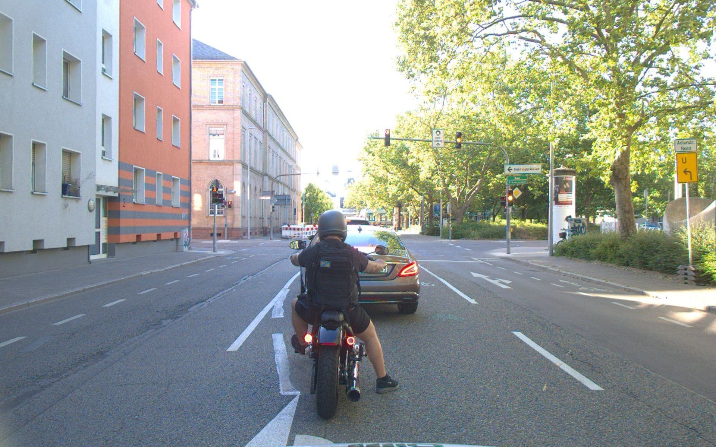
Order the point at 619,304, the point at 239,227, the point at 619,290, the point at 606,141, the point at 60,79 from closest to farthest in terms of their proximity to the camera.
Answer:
the point at 619,304, the point at 619,290, the point at 60,79, the point at 606,141, the point at 239,227

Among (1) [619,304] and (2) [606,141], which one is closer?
(1) [619,304]

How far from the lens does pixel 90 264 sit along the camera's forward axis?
19.6 metres

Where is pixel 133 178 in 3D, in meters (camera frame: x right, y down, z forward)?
(-8.84, -1.52, 23.12)

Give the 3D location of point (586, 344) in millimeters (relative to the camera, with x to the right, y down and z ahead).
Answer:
(2871, 1534, 7767)

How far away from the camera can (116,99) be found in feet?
70.6

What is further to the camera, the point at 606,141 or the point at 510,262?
the point at 510,262

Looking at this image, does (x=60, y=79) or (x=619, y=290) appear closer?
(x=619, y=290)

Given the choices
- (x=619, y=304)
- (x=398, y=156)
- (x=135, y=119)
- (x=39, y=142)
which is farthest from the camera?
(x=398, y=156)

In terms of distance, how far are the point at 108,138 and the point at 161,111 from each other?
571 centimetres

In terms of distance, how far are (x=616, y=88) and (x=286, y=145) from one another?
64464mm

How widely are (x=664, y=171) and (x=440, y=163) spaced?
37955 millimetres

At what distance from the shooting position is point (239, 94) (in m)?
48.1

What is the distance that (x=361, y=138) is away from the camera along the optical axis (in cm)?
7511

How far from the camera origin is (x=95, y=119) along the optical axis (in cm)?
1964

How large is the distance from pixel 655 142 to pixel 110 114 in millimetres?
19307

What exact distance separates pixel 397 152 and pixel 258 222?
68.1 feet

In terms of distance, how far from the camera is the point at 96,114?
1973cm

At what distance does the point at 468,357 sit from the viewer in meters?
7.01

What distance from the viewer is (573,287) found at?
15.1 meters

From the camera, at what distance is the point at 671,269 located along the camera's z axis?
17089 millimetres

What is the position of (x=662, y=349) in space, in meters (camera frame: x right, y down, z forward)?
(3.74, 1.54, 7.54)

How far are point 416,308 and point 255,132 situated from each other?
157ft
